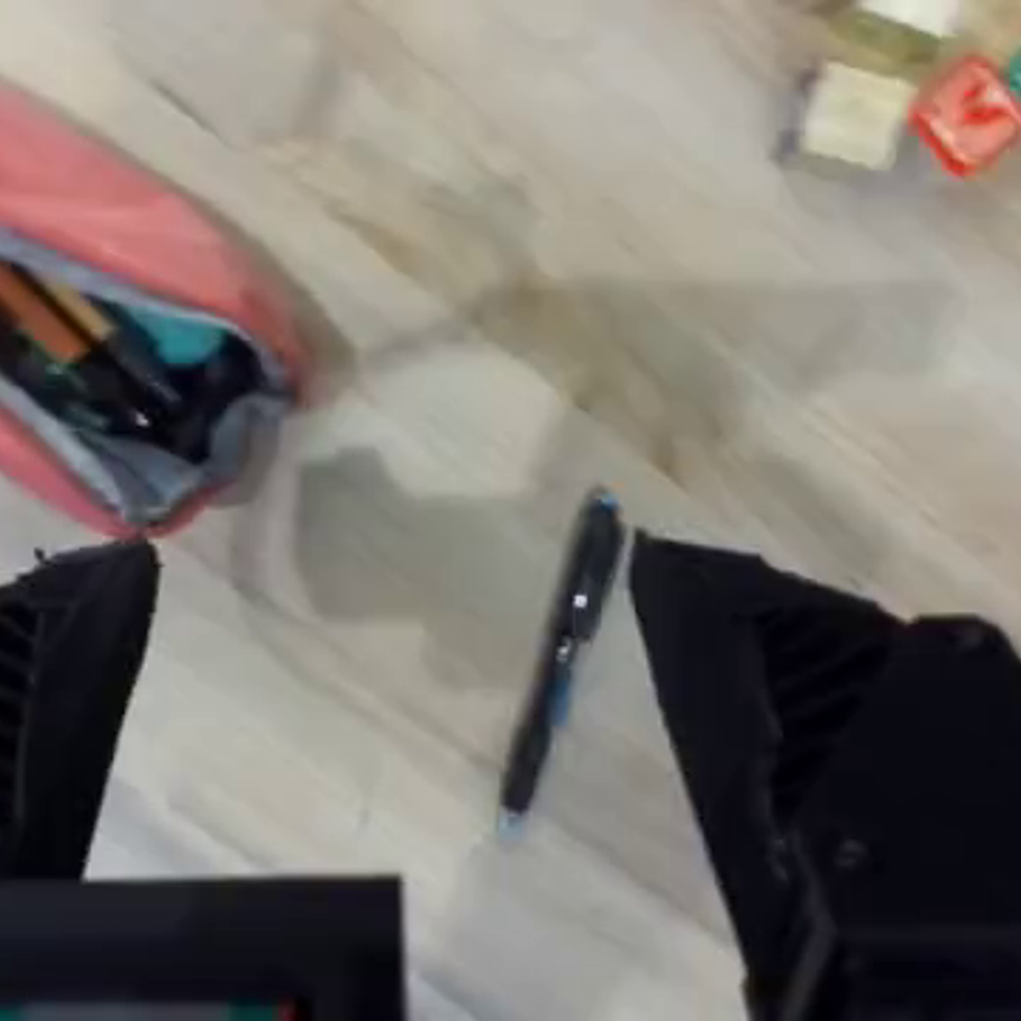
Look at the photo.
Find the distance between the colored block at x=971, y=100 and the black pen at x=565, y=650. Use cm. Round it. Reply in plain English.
The colored block at x=971, y=100 and the black pen at x=565, y=650 are 23cm apart.
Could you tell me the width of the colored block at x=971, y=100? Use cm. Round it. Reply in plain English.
For the colored block at x=971, y=100, the width is 3cm.
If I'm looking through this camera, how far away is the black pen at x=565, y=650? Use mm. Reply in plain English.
In this image, the depth of the black pen at x=565, y=650 is roughly 399mm.
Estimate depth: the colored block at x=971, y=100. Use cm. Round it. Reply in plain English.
The z-distance from the camera to the colored block at x=971, y=100 is 34cm.
